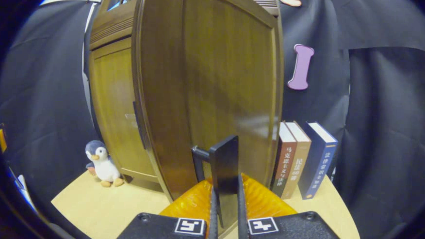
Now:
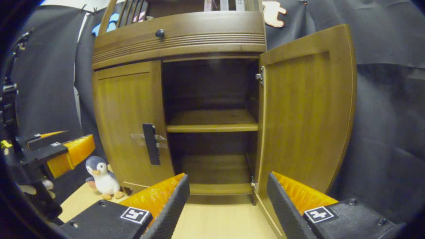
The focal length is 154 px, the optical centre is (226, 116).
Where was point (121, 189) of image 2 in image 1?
[120, 176]
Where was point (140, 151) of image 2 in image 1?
[134, 132]
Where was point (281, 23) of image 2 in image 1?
[298, 2]
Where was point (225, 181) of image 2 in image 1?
hidden
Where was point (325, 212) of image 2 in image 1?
on the gripper
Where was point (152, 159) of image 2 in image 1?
[144, 143]
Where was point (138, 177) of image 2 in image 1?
[135, 163]
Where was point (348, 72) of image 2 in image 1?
moved
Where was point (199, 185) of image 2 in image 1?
hidden
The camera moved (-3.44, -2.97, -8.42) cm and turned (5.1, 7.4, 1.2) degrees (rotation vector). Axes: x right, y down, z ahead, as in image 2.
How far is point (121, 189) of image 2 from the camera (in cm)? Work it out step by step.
Same point in image 1: (120, 176)
Lens distortion: too large to triangulate
Depth ≈ 51.1 cm
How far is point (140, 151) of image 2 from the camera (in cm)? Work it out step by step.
Same point in image 1: (134, 132)
Lens distortion: too large to triangulate
Depth ≈ 43.2 cm
